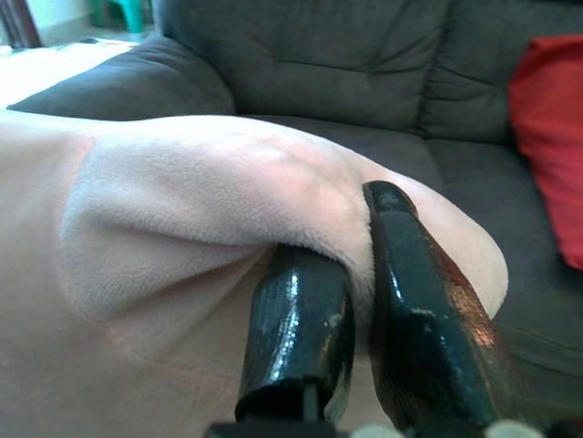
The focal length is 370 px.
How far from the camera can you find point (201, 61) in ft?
2.77

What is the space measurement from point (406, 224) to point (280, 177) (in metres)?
0.03

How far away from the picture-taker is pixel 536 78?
31.15 inches

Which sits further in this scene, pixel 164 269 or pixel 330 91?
pixel 330 91

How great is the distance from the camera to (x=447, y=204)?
112mm

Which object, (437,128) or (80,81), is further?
(437,128)

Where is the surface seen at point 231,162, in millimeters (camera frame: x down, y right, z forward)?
(-9, -11, 68)

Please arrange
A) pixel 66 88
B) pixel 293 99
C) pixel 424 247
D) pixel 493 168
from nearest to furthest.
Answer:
1. pixel 424 247
2. pixel 66 88
3. pixel 493 168
4. pixel 293 99

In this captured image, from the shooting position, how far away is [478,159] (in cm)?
80.0

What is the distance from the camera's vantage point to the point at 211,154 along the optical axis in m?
0.07

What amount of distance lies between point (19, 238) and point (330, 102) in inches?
32.46

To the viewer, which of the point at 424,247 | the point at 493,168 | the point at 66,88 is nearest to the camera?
the point at 424,247

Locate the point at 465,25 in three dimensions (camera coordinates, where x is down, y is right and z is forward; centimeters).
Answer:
(-41.1, 39.1, 81.6)

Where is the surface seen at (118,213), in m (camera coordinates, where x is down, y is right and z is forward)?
(0.001, -0.035, 0.075)

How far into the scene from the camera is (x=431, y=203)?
107 mm

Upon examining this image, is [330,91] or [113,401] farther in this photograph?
[330,91]

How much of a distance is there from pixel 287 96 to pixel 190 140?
32.54 inches

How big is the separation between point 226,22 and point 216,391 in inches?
34.32

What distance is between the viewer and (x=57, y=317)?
94mm

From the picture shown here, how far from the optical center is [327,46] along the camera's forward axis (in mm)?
828

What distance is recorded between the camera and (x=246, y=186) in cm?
6.5

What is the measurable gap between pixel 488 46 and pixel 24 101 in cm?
90.3

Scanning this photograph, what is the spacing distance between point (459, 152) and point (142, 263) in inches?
34.13
